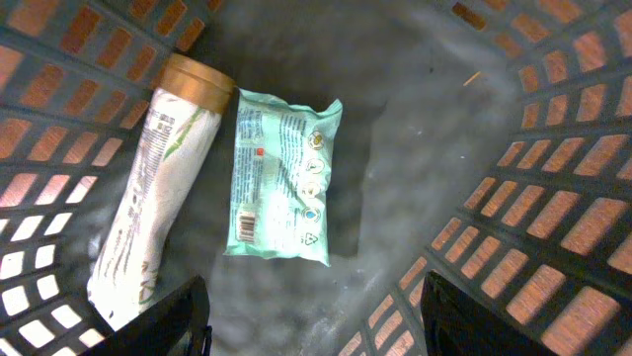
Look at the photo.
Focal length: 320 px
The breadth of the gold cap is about 25 millimetres.
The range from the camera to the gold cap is 209 millimetres.
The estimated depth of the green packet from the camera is 213 millimetres.
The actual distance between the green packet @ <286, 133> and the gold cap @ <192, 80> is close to 71 millimetres.
